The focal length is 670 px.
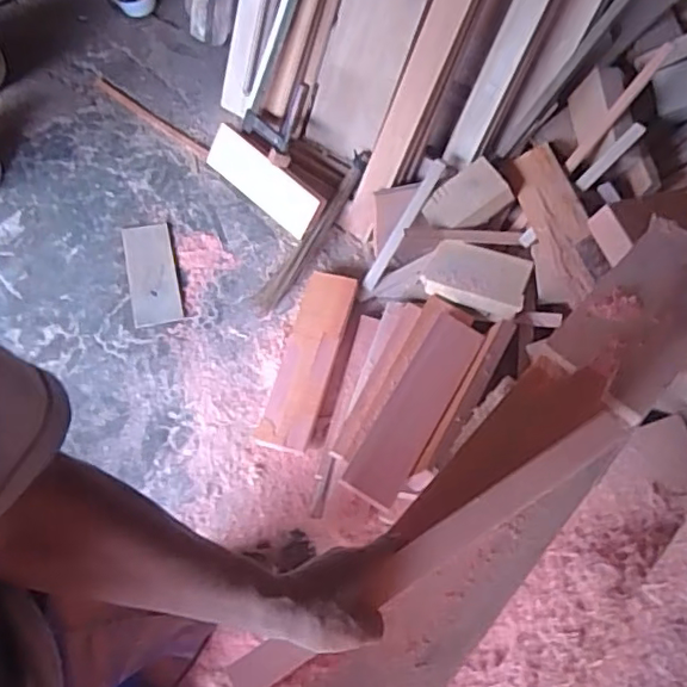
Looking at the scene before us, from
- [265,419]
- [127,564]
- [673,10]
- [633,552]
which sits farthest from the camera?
[673,10]

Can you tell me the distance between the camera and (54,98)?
1799 millimetres

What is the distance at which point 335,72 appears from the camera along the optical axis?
1638mm

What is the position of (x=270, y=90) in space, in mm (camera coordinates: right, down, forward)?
(-177, -612, 1613)

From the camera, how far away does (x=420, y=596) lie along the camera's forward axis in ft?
2.249

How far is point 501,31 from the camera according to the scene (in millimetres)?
1493

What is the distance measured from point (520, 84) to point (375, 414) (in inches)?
32.54

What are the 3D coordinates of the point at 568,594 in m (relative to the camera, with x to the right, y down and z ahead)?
(0.396, 0.442, 1.175)

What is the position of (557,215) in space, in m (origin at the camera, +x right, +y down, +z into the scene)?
(0.465, -0.279, 1.450)

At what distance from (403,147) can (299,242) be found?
0.334m

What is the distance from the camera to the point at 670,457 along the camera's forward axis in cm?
121.9

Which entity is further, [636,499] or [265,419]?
[265,419]

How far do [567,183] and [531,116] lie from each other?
0.610 ft

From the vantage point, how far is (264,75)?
5.385 ft

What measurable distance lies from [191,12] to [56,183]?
0.651 m

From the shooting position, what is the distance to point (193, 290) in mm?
1591

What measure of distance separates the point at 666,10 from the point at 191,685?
5.794 feet

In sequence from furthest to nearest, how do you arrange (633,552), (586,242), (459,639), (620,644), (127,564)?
(586,242)
(633,552)
(620,644)
(459,639)
(127,564)

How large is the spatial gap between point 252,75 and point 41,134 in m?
0.573

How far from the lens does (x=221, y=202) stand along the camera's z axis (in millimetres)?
1690

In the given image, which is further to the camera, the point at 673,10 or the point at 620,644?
the point at 673,10

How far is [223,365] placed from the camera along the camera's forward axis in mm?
1500

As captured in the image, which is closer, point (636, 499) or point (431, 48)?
point (636, 499)
